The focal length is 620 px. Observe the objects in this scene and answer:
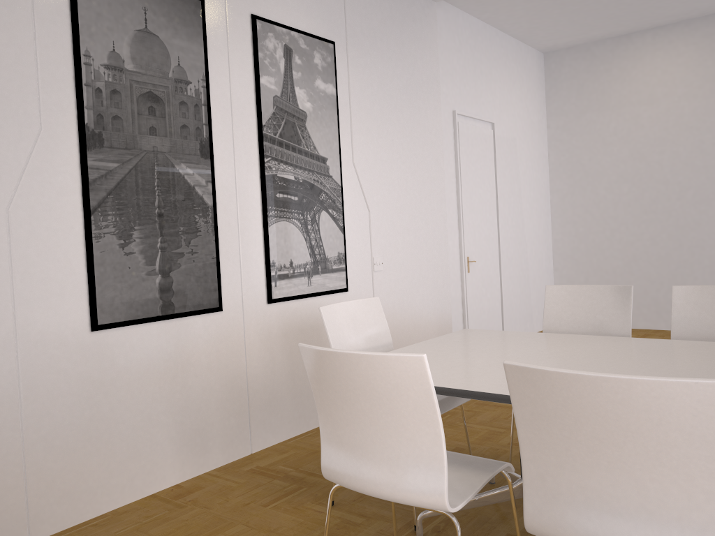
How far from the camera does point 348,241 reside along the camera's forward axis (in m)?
4.47

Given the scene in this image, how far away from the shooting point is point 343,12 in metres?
4.50

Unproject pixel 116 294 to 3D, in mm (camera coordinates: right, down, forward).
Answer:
(-1178, 195, 3023)

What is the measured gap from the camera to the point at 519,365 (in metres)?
1.49

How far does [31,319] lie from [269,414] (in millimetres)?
1575

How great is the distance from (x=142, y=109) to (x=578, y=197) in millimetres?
6008

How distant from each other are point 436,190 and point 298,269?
74.6 inches

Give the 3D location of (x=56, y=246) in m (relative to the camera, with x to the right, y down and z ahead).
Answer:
(-1.37, -0.04, 2.82)

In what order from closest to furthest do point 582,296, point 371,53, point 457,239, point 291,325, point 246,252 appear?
point 582,296 < point 246,252 < point 291,325 < point 371,53 < point 457,239

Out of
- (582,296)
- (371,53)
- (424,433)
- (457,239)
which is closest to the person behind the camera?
(424,433)

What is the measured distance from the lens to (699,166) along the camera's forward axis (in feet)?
22.7

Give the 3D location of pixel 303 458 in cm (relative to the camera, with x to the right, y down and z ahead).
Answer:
(-31, 118, 357)

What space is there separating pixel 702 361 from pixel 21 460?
281 centimetres

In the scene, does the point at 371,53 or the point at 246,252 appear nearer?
the point at 246,252

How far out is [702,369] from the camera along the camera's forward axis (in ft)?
7.19

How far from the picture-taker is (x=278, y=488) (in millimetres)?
3158

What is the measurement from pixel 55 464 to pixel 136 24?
2.16 meters

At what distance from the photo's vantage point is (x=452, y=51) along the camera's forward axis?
19.9ft

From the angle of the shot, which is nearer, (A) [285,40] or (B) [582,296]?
(B) [582,296]

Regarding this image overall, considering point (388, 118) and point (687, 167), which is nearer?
point (388, 118)

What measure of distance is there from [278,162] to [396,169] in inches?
52.5

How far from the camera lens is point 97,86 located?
2974mm

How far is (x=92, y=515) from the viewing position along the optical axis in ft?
9.57
